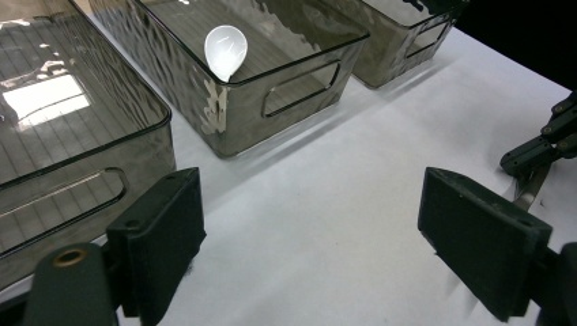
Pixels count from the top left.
Distance from camera to the surface at column 246, row 196: does it exceed 14 cm?

yes

Distance between the surface at column 30, row 158 and the surface at column 195, row 179 please
(Unit: centimetres) A rough figure will do.

19 cm

Give me the direct distance from the surface at column 432, row 266 to the surface at column 83, row 125. (Unit: centimetres) A rough figure will do.

29 cm

Please tell me the depth of the surface at column 83, row 125 as seen from the camera. (Unit: centimetres) A rough figure will do.

23 cm

The surface at column 72, row 309: more than 2.4 cm from the lens or not?

yes

What's the camera's distance to the surface at column 195, row 179? (Unit: centimetres) A rough figure will do.

9 cm

depth from camera for the surface at column 432, row 266
(Unit: centimetres) A rough figure will do.

22 cm

